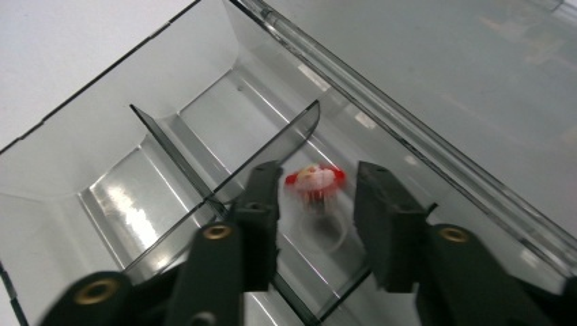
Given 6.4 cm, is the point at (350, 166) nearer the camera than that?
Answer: no
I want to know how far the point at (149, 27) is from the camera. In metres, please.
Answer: It's 0.180 m away.
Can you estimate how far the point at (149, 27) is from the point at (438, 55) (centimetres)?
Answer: Straight line: 16.6 cm.
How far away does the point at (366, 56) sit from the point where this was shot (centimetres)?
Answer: 14.9 cm or so.
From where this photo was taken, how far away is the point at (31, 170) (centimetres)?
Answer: I'd estimate 12.0 cm.
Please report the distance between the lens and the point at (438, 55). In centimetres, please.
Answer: The depth is 14.3 cm.
